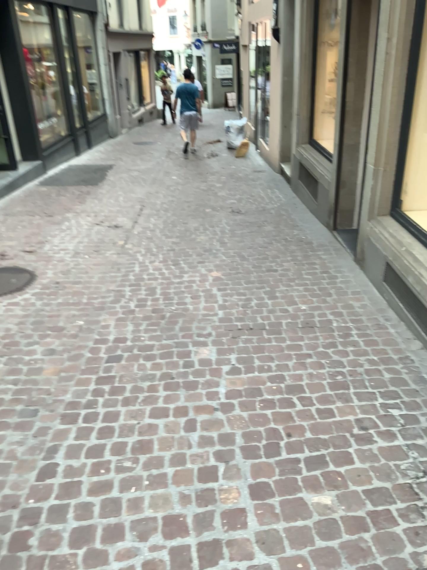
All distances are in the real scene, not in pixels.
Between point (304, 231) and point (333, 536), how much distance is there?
11.8ft

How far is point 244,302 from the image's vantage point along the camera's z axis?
3.51 metres

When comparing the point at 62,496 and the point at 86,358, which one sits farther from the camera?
the point at 86,358

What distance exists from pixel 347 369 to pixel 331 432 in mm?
536

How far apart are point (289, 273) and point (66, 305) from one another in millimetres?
1797

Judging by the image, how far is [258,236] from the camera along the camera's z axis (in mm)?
4926

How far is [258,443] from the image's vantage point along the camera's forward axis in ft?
7.06

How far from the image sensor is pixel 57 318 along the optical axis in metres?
3.45

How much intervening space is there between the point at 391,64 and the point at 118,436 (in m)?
2.92

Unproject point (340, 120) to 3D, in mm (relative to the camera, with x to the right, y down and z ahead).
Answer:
(1206, -1495, 4516)

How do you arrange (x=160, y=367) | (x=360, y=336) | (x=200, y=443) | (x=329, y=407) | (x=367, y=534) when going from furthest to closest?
(x=360, y=336) > (x=160, y=367) > (x=329, y=407) > (x=200, y=443) > (x=367, y=534)

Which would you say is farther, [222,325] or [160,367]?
[222,325]

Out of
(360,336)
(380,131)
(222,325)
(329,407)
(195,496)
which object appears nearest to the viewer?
(195,496)

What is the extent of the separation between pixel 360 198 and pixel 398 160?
0.98 m

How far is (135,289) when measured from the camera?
12.7 feet

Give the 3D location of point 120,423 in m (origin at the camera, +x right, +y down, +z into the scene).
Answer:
(-0.45, 0.70, 2.33)

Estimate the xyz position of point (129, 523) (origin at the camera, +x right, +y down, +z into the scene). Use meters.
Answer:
(-0.32, 0.92, 1.81)

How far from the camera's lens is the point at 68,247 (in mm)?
4891

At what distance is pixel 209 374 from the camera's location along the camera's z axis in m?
2.68

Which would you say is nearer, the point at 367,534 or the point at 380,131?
the point at 367,534

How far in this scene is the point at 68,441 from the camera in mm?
2240

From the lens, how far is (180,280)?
3973 millimetres

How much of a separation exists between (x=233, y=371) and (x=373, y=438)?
848 mm
